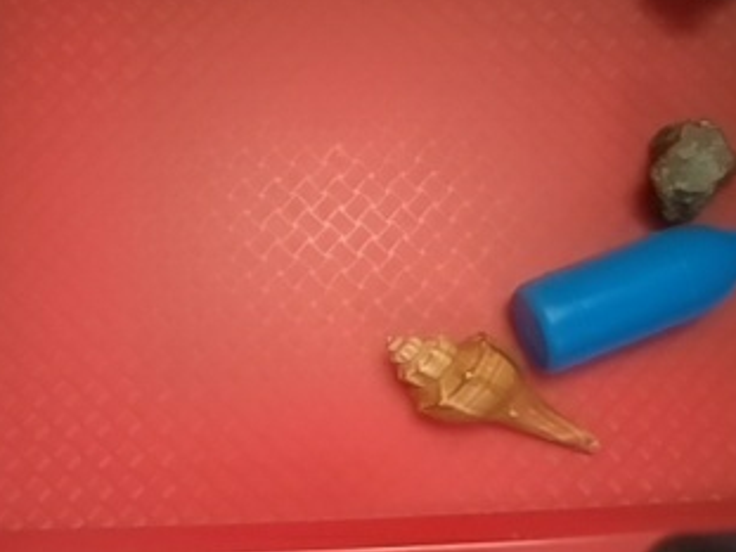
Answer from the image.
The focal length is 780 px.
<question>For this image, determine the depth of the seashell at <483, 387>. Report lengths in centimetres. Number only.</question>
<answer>26.7</answer>
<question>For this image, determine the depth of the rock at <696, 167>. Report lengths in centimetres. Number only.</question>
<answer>27.9</answer>
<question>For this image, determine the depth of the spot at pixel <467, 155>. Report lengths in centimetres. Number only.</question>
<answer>30.7</answer>
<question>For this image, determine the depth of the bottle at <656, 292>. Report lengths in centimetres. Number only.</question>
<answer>27.0</answer>
